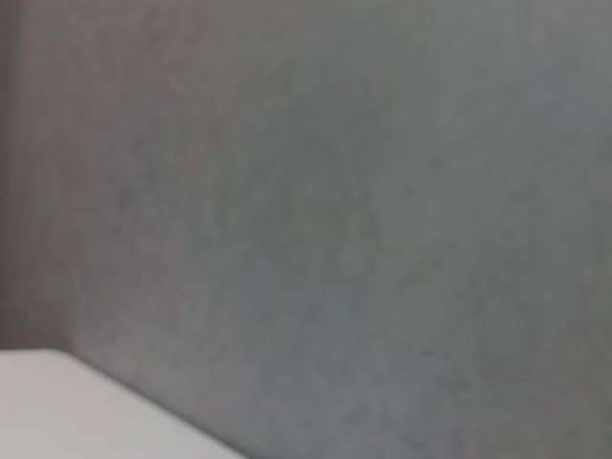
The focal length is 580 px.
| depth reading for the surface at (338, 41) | 72 centimetres |
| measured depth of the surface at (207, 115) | 83 centimetres |
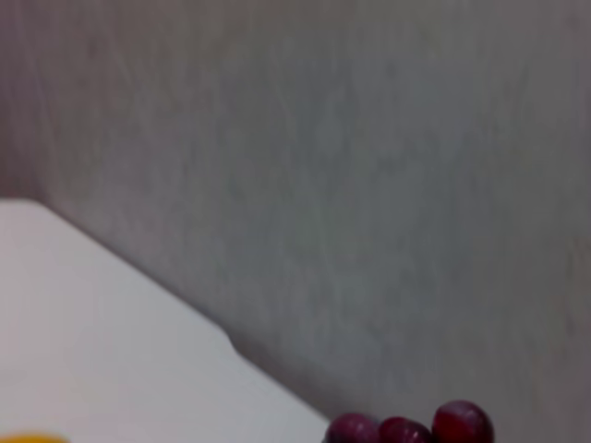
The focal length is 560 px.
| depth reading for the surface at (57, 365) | 52 centimetres |
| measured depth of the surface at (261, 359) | 68 centimetres |
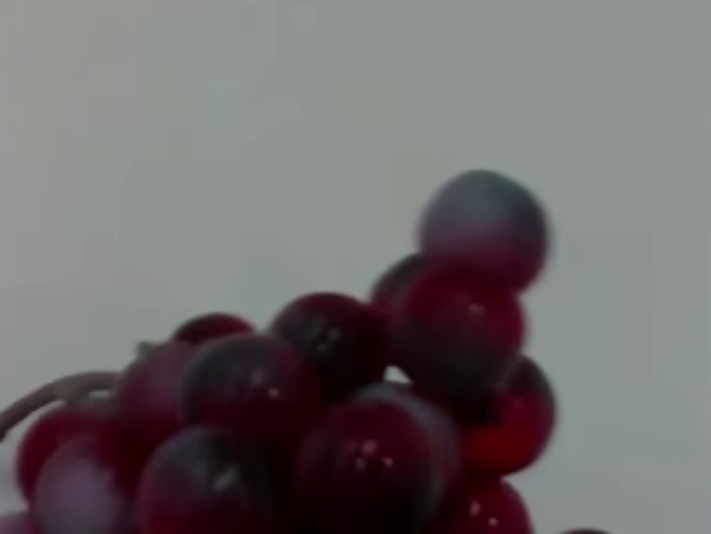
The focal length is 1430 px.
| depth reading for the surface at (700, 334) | 32 centimetres |
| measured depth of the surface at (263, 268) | 30 centimetres |
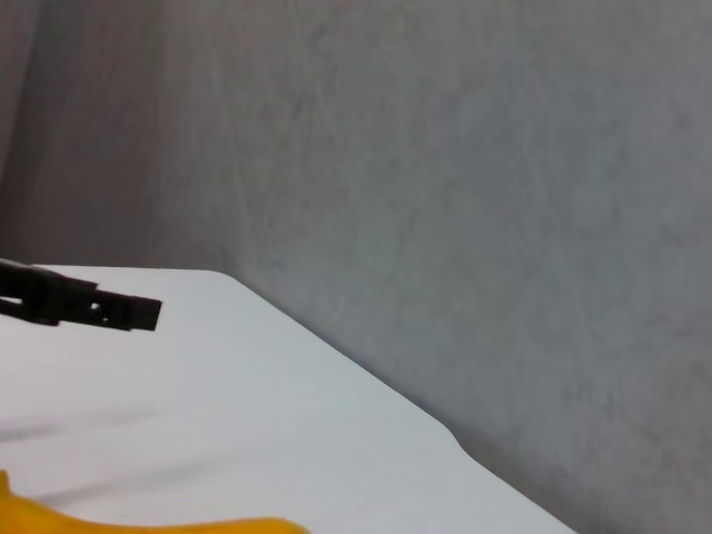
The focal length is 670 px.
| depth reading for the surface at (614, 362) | 59 centimetres |
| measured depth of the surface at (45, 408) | 49 centimetres |
